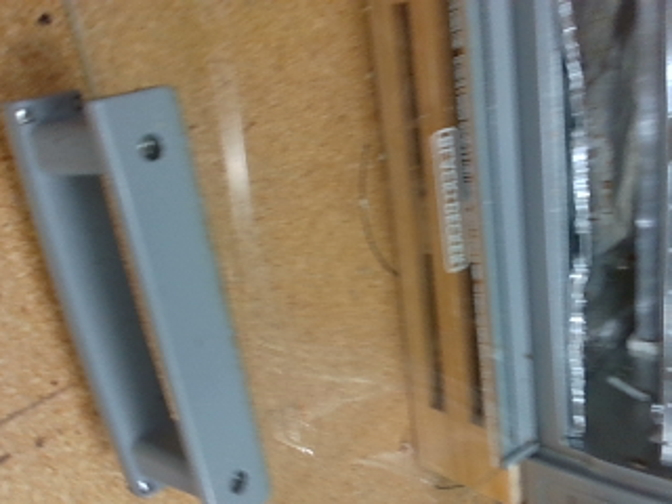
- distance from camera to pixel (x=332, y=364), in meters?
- 0.314 m
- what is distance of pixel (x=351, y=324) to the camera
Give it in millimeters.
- 319 mm
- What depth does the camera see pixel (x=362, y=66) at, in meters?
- 0.298 m
